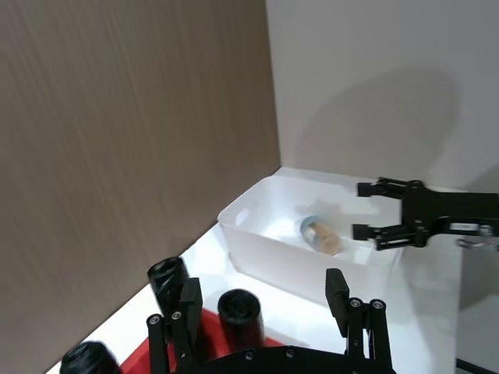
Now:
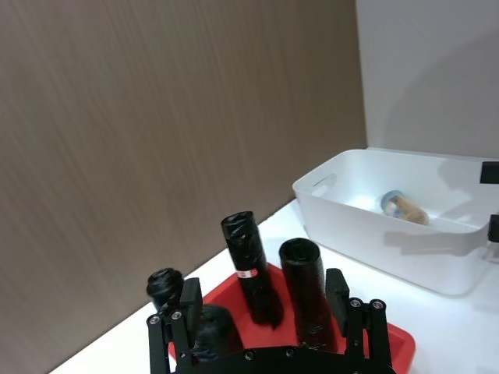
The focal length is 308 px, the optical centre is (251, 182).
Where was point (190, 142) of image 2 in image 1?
[103, 176]
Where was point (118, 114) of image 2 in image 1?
[8, 149]
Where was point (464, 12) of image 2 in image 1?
[360, 55]
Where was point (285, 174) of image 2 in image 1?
[206, 200]
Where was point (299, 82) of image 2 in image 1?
[218, 108]
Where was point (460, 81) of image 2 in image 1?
[358, 113]
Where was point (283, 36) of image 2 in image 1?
[202, 61]
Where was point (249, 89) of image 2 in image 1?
[167, 116]
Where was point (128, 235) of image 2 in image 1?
[24, 293]
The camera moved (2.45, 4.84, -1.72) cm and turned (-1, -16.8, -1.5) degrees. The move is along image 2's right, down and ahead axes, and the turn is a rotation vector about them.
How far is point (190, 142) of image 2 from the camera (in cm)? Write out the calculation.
In image 1: (103, 176)
Lens distortion: small
With the camera's turn undone = (103, 176) rotated by (1, 16.8, 1.5) degrees = (203, 169)
Shift in y = 169 - 142 = 27 px
Pixels from centre = 169 - 182 = -13 px
Depth = (focal length · move down - pixels from centre · move ahead) / shift = (308 · 4.84 - (-13) · (-1.72)) / 27 = (1490.72 - 22.36) / 27 = 1468.36 / 27 = 54.4 cm
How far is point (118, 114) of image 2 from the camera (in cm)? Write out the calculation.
In image 1: (8, 149)
Lens distortion: small
With the camera's turn undone = (8, 149) rotated by (1, 16.8, 1.5) degrees = (130, 145)
Shift in y = 145 - 114 = 31 px
Pixels from centre = 145 - 182 = -37 px
Depth = (focal length · move down - pixels from centre · move ahead) / shift = (308 · 4.84 - (-37) · (-1.72)) / 31 = (1490.72 - 63.64) / 31 = 1427.08 / 31 = 46.0 cm
